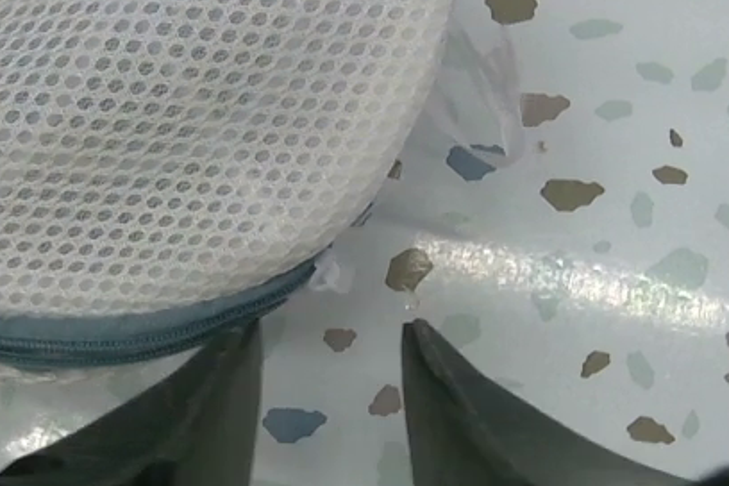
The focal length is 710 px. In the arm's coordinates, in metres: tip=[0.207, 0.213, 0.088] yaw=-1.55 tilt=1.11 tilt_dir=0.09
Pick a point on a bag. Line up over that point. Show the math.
Bag: at (92, 67)
Where the gripper would land: (363, 363)
Gap right in the image ≈ -0.041 m
Gap up in the image ≈ 0.049 m
Image right, in the arm's axes = (cos(yaw), sin(yaw)) = (cos(-1.55), sin(-1.55)) = (0.021, -1.000)
Image up, in the arm's axes = (-sin(yaw), cos(yaw)) = (1.000, 0.021)
Move = gap right × image right + gap up × image up = -0.041 × (0.021, -1.000) + 0.049 × (1.000, 0.021) = (0.048, 0.042) m
Goal = tip + move = (0.207, 0.213) + (0.048, 0.042) = (0.255, 0.255) m
Length of the move = √(0.048² + 0.042²) = 0.064 m
Already lined up (within 0.02 m)? 0.064 ≥ 0.02, so no
